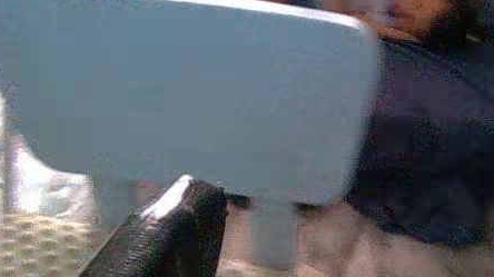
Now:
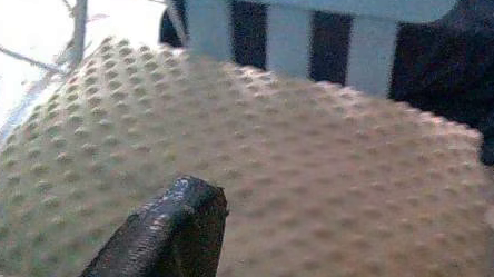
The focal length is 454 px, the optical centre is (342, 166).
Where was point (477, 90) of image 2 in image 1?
[416, 169]
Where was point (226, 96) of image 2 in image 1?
out of view
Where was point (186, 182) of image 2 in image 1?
on the gripper
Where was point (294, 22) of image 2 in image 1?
hidden
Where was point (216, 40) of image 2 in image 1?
[122, 213]
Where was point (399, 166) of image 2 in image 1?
out of view
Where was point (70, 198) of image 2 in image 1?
out of view
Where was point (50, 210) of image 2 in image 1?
out of view
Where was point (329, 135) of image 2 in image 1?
out of view
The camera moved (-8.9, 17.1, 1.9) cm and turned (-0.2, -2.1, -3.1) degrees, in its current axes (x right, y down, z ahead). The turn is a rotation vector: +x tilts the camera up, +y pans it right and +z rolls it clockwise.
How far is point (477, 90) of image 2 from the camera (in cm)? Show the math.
Same point in image 1: (416, 169)
Lens distortion: small
With the camera's turn undone = (416, 169) rotated by (0.2, 2.1, 3.1) degrees = (433, 172)
Shift in y = 172 - 90 = 82 px
Pixels from centre = 172 - 166 = 6 px
Depth = (focal length * move down - pixels from centre * move ahead) / shift = (454 * 17.1 - 6 * 1.9) / 82 = (7763.4 - 11.4) / 82 = 7752 / 82 = 94.5 cm
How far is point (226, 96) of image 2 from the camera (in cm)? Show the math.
Same point in image 1: out of view, so can't triangulate
Estimated depth: about 40.3 cm
